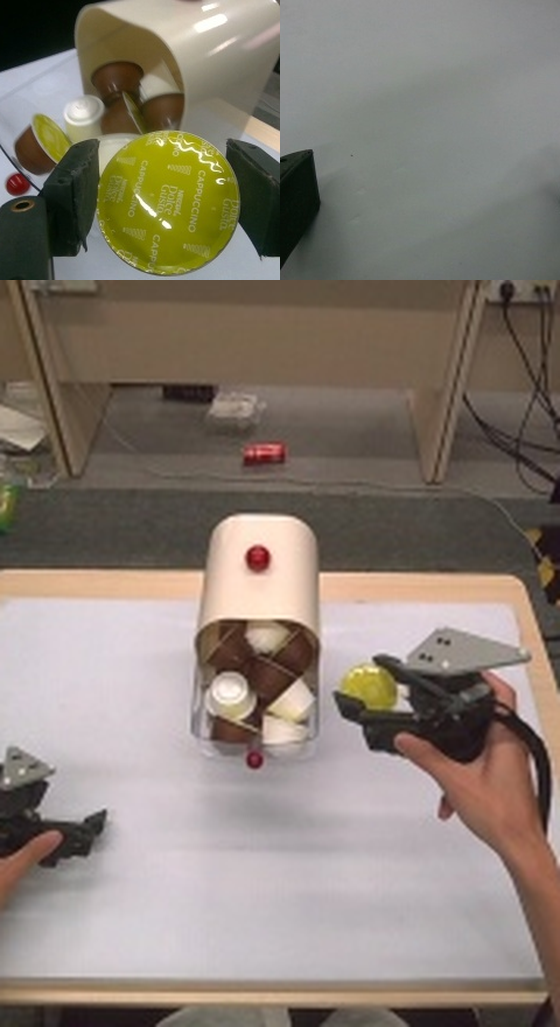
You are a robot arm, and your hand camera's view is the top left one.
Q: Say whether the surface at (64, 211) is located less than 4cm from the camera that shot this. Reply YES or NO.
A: NO.
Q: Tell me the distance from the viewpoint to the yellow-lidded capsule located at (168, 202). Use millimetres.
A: 86mm.
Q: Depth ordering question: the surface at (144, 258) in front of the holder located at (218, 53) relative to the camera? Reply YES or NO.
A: YES.
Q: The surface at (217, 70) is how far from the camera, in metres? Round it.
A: 0.18m.
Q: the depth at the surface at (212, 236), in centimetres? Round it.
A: 8cm.
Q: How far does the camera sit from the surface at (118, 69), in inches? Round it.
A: 9in.
